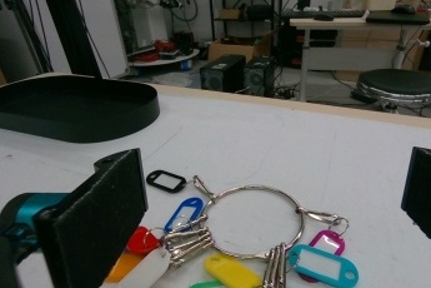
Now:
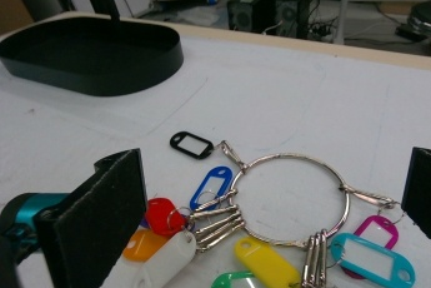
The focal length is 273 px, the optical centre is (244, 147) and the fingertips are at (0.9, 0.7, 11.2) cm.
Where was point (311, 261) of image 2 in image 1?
[272, 267]
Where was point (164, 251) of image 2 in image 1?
[139, 267]
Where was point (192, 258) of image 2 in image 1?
[166, 270]
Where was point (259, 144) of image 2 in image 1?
[227, 179]
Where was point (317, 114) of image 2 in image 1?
[278, 154]
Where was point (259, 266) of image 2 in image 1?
[226, 275]
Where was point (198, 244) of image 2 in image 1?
[171, 259]
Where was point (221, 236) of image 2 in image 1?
[193, 252]
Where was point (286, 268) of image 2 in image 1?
[250, 276]
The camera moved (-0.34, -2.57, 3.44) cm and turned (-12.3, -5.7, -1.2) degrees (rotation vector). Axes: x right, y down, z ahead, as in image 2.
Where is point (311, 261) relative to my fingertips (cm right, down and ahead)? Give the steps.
Match in image 1: (272, 267)
Lens distortion: small
Without the rotation = (272, 267) rotated by (12.3, 5.7, 1.2) degrees = (295, 204)
Parallax in y = 204 − 261 = -57 px
Pixels from centre = 204 − 147 = 57 px
Depth = (focal length × move down − pixels from centre × move ahead) / parallax = (273 × (-2.57) − 57 × 3.44) / (-57) = (-701.61 − 196.08) / (-57) = -897.69 / (-57) = 15.7 cm
Right of the camera = (x − centre x) × depth / focal length = (311 − 244) × 15.7 / 273 = 3.9 cm
Down from the camera = (y − centre y) × depth / focal length = (261 − 147) × 15.7 / 273 = 6.6 cm
Offset = (right, down, depth) − fingertips = (3.9, 6.6, 15.7) − (0.9, 0.7, 11.2) = (3.0, 5.9, 4.5) cm
Between the fingers? no
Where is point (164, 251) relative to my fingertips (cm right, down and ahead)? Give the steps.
Match in image 1: (139, 267)
Lens distortion: small
Without the rotation = (139, 267) rotated by (12.3, 5.7, 1.2) degrees = (173, 198)
Parallax in y = 198 − 251 = -53 px
Pixels from centre = 198 − 147 = 51 px
Depth = (focal length × move down − pixels from centre × move ahead) / parallax = (273 × (-2.57) − 51 × 3.44) / (-53) = (-701.61 − 175.44) / (-53) = -877.05 / (-53) = 16.5 cm
Right of the camera = (x − centre x) × depth / focal length = (164 − 244) × 16.5 / 273 = -4.8 cm
Down from the camera = (y − centre y) × depth / focal length = (251 − 147) × 16.5 / 273 = 6.3 cm
Offset = (right, down, depth) − fingertips = (-4.8, 6.3, 16.5) − (0.9, 0.7, 11.2) = (-5.7, 5.6, 5.3) cm
Between the fingers? no
